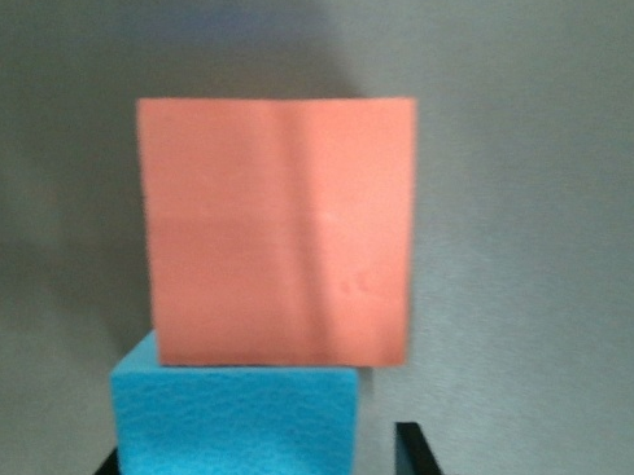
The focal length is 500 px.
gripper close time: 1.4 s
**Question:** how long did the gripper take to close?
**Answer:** 1.4 s

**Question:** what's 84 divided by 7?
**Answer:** 12

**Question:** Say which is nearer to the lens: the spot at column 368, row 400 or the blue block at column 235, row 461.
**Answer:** the blue block at column 235, row 461

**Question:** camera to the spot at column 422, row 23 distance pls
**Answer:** 160 millimetres

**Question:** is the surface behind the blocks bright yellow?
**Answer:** no, it's grey

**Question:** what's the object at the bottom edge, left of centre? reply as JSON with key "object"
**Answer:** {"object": "blue block"}

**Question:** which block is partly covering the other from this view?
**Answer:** The orange-red block is partly covering the blue block.

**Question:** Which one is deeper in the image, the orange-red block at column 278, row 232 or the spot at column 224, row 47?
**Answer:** the spot at column 224, row 47

